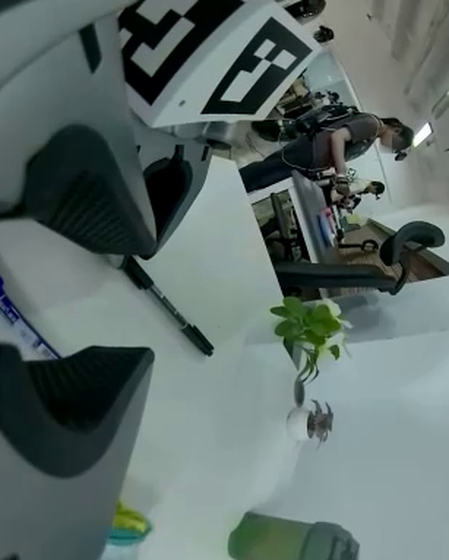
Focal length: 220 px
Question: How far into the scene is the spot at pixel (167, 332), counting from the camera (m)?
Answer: 0.219 m

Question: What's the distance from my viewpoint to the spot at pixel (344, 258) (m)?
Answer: 2.230 m

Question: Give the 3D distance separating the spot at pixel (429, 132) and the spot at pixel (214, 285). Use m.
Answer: 4.802 m

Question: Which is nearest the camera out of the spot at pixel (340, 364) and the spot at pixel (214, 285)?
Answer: the spot at pixel (214, 285)

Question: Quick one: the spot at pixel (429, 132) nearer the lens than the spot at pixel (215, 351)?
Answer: no

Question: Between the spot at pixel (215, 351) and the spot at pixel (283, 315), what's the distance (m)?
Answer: 0.098 m

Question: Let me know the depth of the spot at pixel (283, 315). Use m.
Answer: 0.273 m

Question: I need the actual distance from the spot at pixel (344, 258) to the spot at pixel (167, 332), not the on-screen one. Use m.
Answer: 2.459 m

